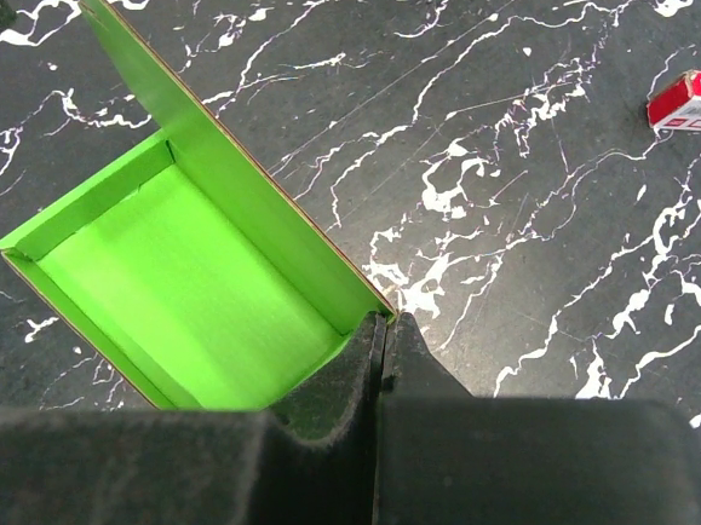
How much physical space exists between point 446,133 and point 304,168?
0.08 metres

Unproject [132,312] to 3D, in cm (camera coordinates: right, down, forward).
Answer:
(-9.7, 2.3, 25.0)

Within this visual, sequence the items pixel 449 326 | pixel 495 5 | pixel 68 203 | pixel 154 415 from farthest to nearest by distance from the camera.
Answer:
pixel 495 5, pixel 449 326, pixel 68 203, pixel 154 415

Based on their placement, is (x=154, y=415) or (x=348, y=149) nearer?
(x=154, y=415)

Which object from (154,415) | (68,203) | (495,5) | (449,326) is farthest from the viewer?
(495,5)

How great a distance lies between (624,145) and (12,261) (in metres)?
0.30

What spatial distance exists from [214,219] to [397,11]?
14.9cm

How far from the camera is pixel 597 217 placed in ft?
0.90

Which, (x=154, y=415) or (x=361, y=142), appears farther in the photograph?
(x=361, y=142)

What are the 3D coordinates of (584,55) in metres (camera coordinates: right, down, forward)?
(0.134, -0.120, 0.286)

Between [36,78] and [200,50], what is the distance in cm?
7.7

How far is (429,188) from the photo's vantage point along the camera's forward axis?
27.1cm

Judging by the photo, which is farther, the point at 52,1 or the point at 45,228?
the point at 52,1

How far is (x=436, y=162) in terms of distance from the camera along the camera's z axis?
0.27m

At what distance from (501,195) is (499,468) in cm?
25.7

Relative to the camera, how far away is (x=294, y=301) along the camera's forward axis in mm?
253

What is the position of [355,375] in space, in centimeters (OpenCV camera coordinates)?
(0.1, 2.0, 9.4)

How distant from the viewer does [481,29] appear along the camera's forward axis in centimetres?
28.5

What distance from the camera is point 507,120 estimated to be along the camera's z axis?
0.28 m

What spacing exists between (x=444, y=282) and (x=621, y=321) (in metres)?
0.10

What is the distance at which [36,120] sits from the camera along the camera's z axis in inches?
10.49

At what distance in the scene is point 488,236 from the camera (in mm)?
269

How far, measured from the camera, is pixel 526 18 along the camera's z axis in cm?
28.7
